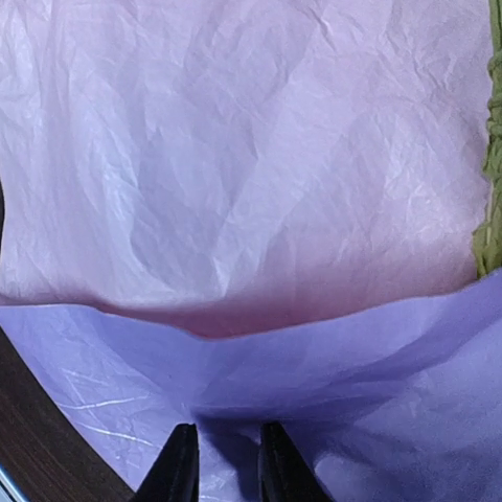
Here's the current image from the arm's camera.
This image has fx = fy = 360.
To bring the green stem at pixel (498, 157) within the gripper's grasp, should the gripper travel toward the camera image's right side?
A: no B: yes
B
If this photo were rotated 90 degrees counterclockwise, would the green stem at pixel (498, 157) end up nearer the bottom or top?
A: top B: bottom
A
